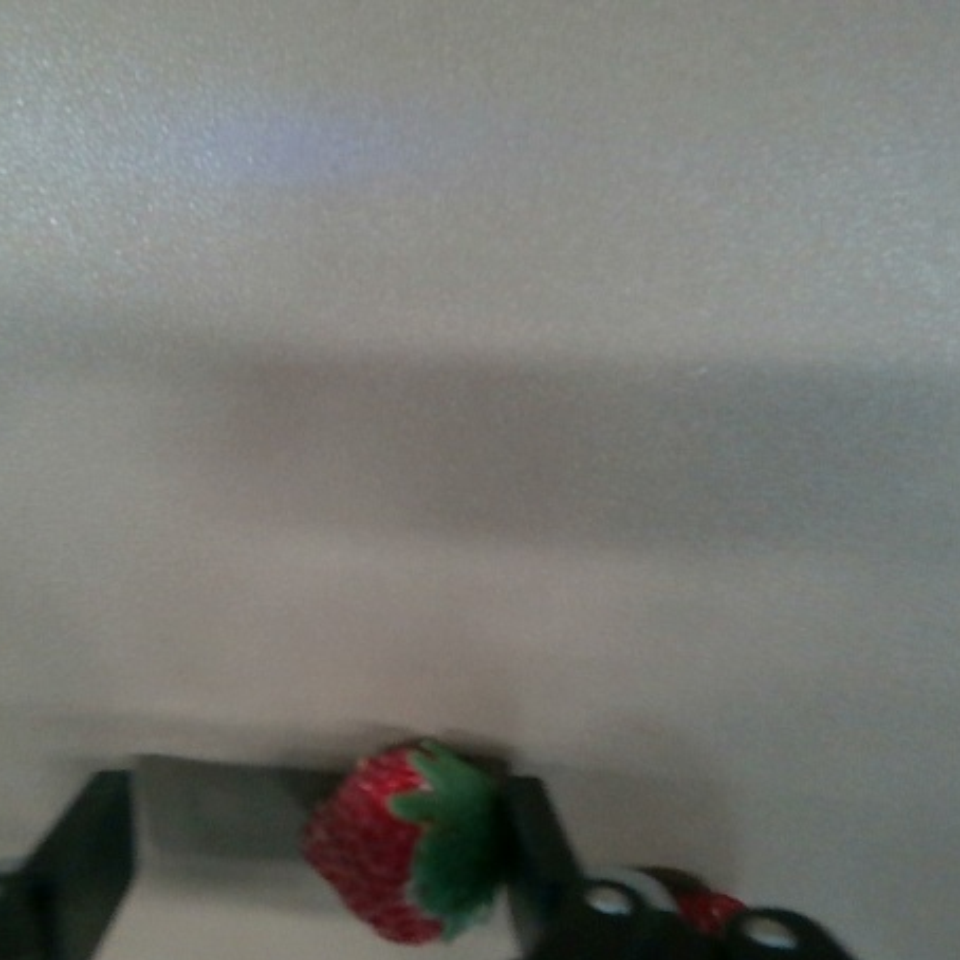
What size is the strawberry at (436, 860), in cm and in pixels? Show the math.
True span ≈ 3.3 cm
Opposite edges: (351, 775), (488, 912)
Span in pixels = sqrt((488 - 351)^2 + (912 - 775)^2) = 194 px
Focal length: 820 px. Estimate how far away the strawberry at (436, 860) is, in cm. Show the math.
Distance = focal length * true span / span in pixels = 820 * 3.3 / 194 = 13.9 cm
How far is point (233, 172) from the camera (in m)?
0.126
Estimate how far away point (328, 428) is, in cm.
13.6
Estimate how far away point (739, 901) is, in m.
0.155
